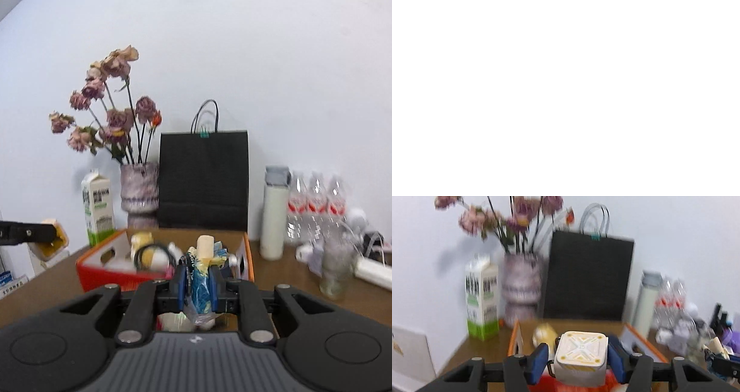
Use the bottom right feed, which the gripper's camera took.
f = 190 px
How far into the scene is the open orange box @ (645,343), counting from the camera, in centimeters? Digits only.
47.0
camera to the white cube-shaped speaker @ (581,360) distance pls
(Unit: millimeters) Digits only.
134
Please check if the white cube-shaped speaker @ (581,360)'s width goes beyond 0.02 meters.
yes
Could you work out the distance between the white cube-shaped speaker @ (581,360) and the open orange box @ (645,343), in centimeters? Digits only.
38.4
